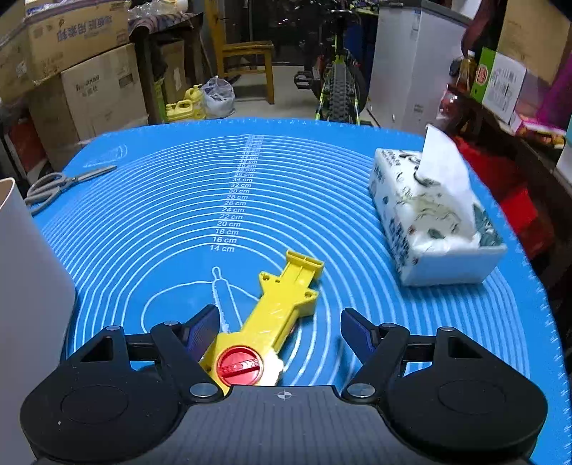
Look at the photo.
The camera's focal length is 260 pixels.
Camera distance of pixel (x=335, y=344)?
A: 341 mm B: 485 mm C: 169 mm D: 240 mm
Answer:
C
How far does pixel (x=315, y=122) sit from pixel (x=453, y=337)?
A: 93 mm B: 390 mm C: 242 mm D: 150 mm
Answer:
B
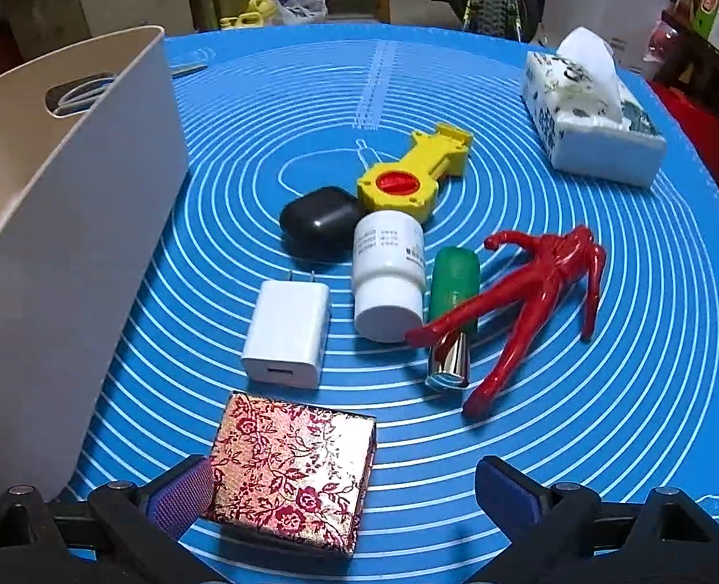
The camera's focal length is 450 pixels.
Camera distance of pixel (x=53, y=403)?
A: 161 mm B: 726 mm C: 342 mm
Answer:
A
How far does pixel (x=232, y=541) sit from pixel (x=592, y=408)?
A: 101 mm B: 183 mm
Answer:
B
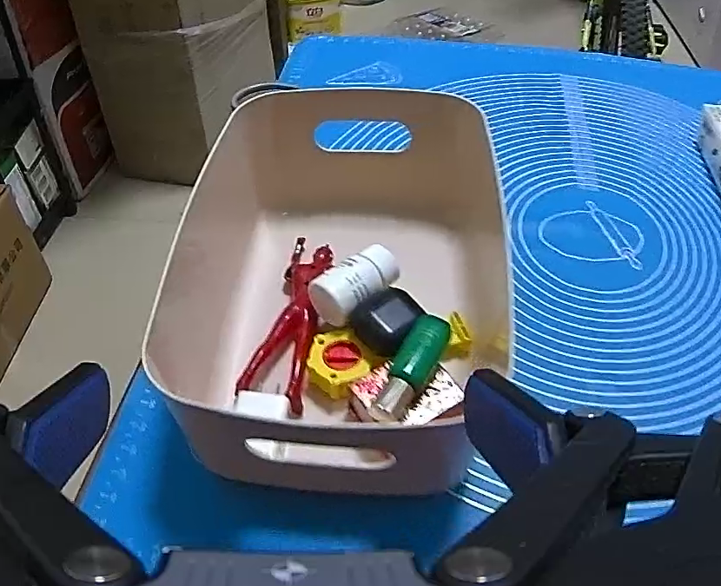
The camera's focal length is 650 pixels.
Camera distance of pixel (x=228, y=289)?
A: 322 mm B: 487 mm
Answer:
B
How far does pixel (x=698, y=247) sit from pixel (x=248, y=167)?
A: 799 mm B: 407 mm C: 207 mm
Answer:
B
